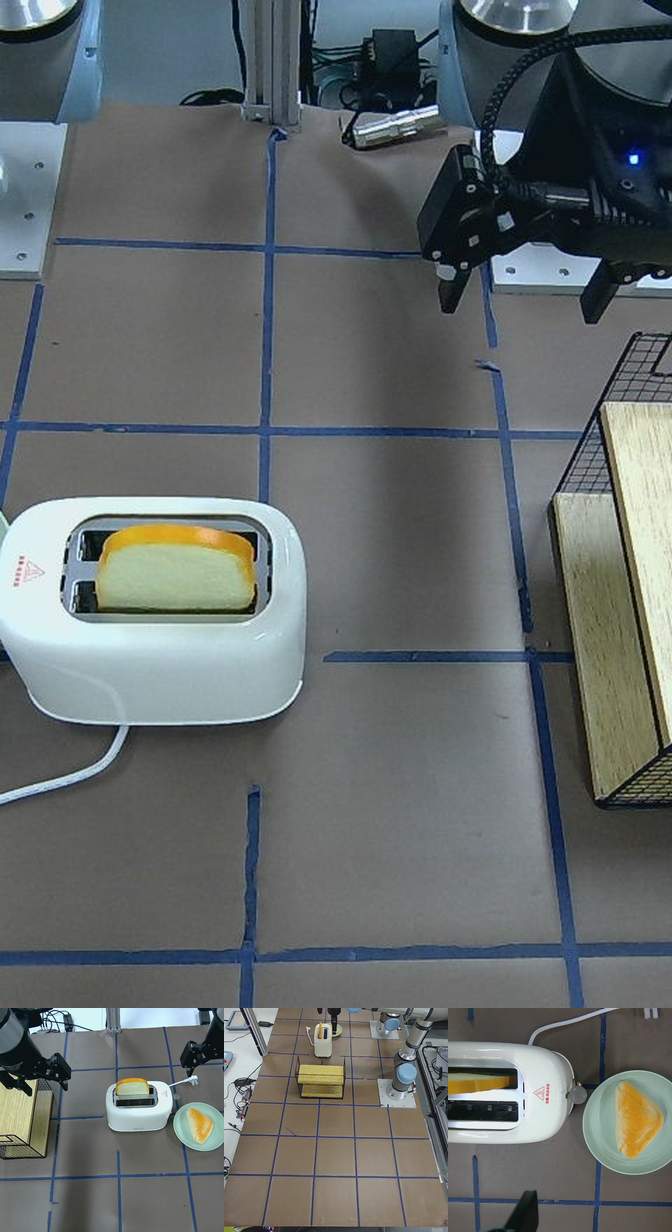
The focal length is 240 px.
For alignment with the toaster at <492, 1127>, is a rightward move of the end effector required? (Y/N) Answer: N
Identify whether the end effector should move up or down in the wrist image to point at the toaster at <492, 1127>. Answer: up
What is the projected distance from the fingertips to the toaster at <492, 1127> along the approach direction? A rough figure will do. Answer: 15 cm
